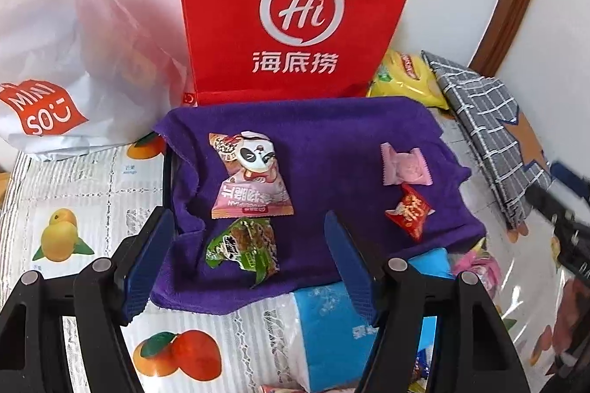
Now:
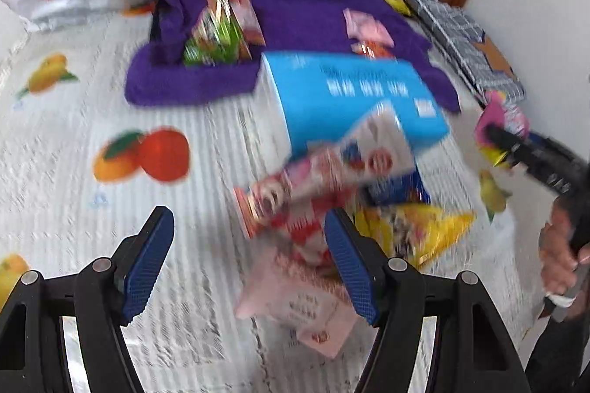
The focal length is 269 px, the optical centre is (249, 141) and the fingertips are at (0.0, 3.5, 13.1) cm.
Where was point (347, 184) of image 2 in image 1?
out of view
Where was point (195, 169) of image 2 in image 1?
[226, 371]
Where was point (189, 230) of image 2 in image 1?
out of view
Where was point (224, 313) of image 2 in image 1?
out of view
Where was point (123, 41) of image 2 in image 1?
[134, 196]
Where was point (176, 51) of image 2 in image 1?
[196, 244]
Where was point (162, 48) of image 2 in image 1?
[181, 246]
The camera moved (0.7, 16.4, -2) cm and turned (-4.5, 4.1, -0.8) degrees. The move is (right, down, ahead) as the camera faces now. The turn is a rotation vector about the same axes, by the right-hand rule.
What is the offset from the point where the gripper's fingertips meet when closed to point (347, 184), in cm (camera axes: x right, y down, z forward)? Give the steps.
Match in image 1: out of view, so can't triangulate
Depth ≈ 14.7 cm
Right of the camera ≈ 5.7 cm
Down from the camera ≈ 2.5 cm
Offset = (right, down, depth) - fingertips = (5.7, 2.5, 14.7) - (0.0, 3.5, 13.1) = (5.7, -1.0, 1.6) cm
Would closing now pinch that exact spot? no
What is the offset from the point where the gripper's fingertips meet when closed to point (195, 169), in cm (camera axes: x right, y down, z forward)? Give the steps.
Match in image 1: (226, 371)
Lens distortion: too large to triangulate
Depth ≈ 20.3 cm
Right of the camera = (x - centre x) × depth / focal length = (195 - 249) × 20.3 / 269 = -4.1 cm
Down from the camera = (y - centre y) × depth / focal length = (169 - 141) × 20.3 / 269 = 2.1 cm
Offset = (right, down, depth) - fingertips = (-4.1, 2.1, 20.3) - (0.0, 3.5, 13.1) = (-4.1, -1.4, 7.2) cm
Would closing now pinch that exact spot? no
